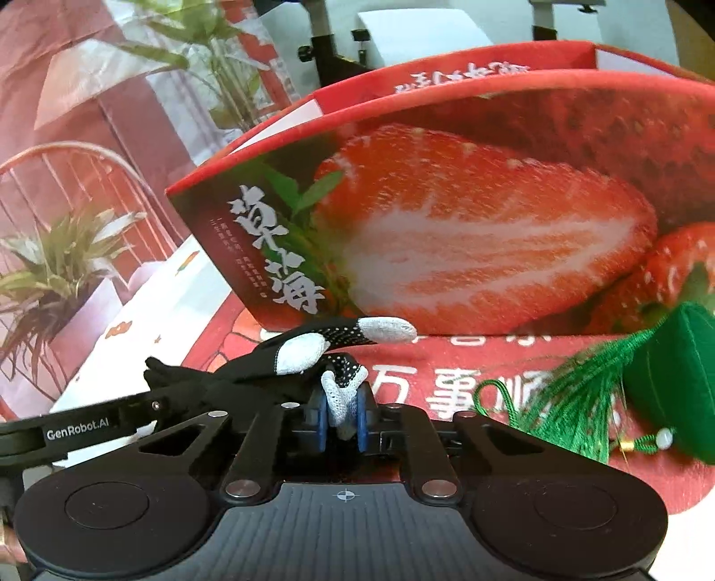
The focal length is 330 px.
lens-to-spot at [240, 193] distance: 153 mm
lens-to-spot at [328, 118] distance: 112 mm
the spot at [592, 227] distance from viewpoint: 100 mm
